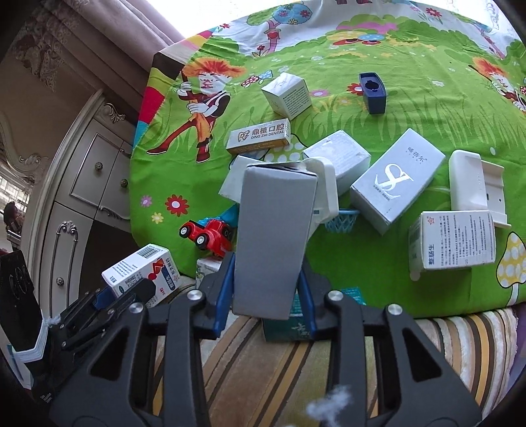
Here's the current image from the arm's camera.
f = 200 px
Left/right direction to push the navy case near 373,92 to the red toy car: left.
If the robot picked up the green cartoon cloth near 361,279, it would carry it to the red toy car by moving it to the left in the frame.
Moving the dental box near 259,136 over to the silver carton near 394,181 requires a horizontal shift in the frame to the right.
toward the red toy car, the camera-relative depth direction for the tall grey-white carton near 276,223: farther
For the white cube near 287,93 to get to the silver carton near 394,181, it must be dragged across the image to the right.
Toward the tall grey-white carton near 276,223, the dental box near 259,136 needs a camera-frame move of 1.2 centimeters right, 8.7 centimeters down and 12.9 centimeters back.
Vertical direction of the navy case near 373,92 from the silver carton near 394,181 in the frame: up
